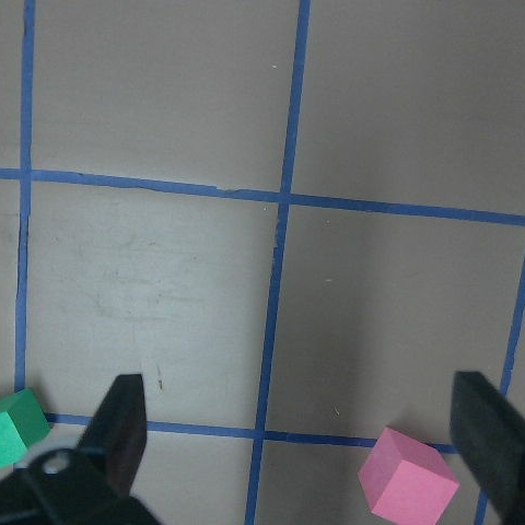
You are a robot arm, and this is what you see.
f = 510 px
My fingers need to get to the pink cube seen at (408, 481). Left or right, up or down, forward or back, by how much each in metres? 0.116 m right, then 0.220 m down, then 0.266 m forward
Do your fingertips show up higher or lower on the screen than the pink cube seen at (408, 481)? higher
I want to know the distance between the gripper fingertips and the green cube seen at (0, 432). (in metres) approx. 0.395 m
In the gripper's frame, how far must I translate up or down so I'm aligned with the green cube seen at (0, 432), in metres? 0.171 m down
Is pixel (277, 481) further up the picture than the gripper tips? no
